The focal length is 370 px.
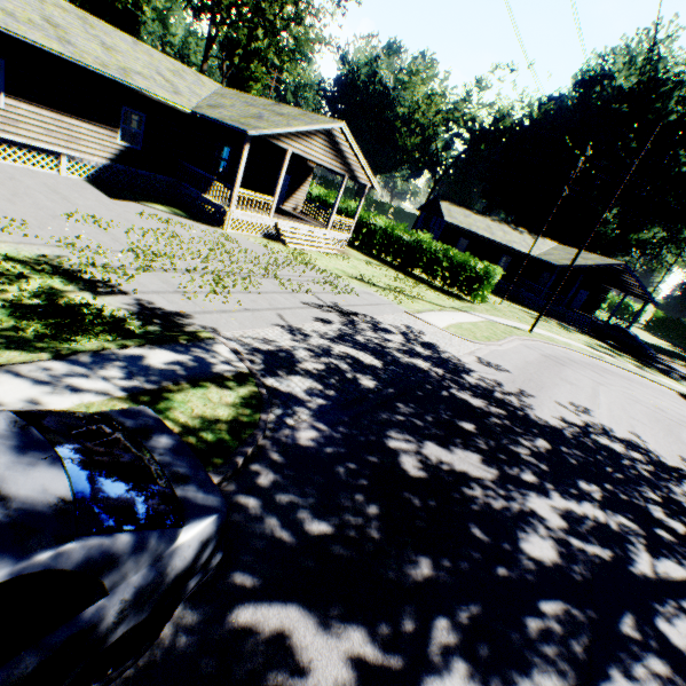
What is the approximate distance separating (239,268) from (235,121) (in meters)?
7.75

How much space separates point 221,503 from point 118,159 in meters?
19.5

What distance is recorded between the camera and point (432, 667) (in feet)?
12.3

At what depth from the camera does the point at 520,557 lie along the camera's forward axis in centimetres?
554

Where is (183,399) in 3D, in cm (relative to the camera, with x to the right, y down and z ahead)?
(-251, 88, 576)

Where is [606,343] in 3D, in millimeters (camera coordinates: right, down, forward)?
(23159, -28, 32522)

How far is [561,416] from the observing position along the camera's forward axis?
38.1 feet

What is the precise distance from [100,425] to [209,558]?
1.49m

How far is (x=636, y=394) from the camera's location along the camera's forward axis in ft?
59.9

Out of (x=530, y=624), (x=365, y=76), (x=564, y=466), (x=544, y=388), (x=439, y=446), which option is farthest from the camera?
(x=365, y=76)

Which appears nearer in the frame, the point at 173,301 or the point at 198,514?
the point at 198,514

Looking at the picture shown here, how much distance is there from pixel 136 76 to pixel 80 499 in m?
19.8

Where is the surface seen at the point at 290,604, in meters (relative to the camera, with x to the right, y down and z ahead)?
(-0.54, 2.67, 3.78)

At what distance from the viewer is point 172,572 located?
2708 mm

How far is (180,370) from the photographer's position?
638cm

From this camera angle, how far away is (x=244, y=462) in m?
5.19

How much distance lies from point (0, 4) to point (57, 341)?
15.4 meters

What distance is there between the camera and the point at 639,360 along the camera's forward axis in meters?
30.3

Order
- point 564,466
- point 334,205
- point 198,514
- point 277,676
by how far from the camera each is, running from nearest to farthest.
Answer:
1. point 198,514
2. point 277,676
3. point 564,466
4. point 334,205

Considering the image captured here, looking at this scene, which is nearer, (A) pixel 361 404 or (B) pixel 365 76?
(A) pixel 361 404

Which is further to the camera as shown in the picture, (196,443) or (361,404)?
(361,404)

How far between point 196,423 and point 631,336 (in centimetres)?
3673

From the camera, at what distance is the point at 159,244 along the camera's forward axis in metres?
12.3
